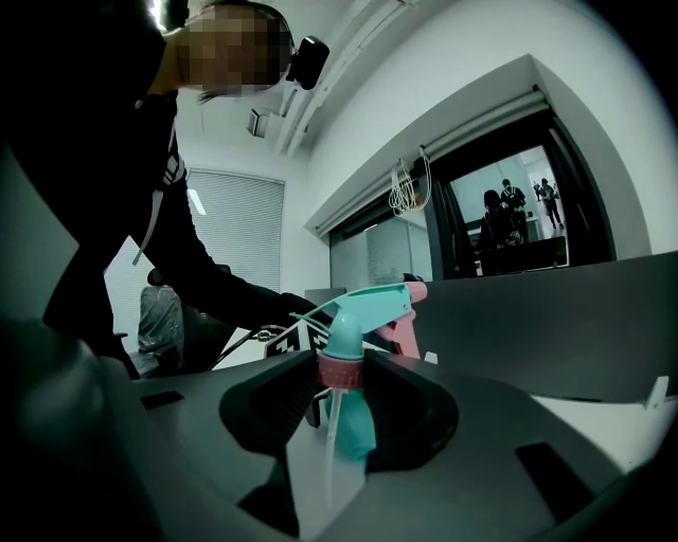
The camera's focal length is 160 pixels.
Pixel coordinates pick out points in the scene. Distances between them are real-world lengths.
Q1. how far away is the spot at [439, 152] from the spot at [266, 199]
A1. 1712 mm.

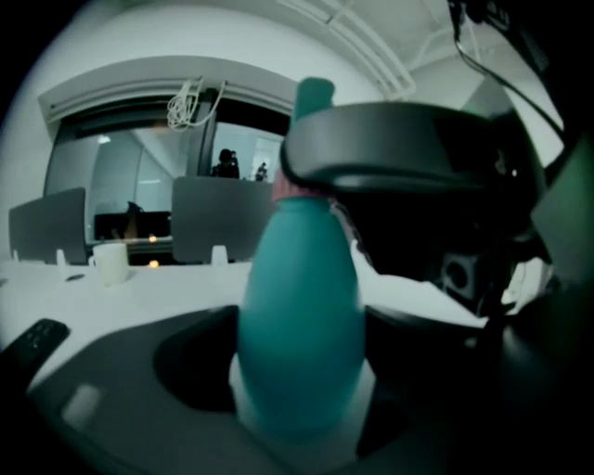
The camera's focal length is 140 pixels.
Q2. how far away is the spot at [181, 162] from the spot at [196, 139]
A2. 213 mm.

